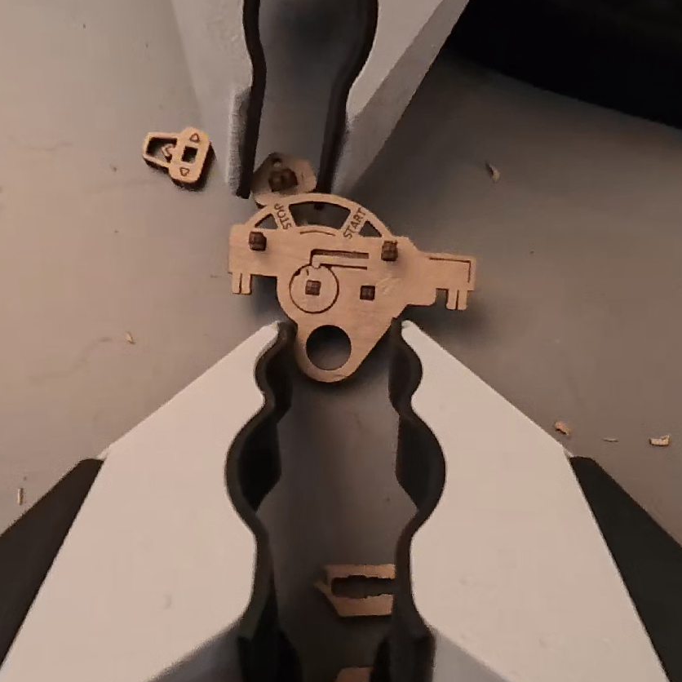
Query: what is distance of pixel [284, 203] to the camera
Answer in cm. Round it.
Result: 15 centimetres
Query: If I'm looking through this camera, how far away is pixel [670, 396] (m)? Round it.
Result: 0.16 metres
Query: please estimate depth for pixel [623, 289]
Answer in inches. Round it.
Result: 7 inches
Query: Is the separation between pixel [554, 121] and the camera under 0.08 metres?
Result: No
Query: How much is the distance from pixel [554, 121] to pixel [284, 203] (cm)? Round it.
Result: 8 centimetres
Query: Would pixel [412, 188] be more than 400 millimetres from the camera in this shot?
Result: No
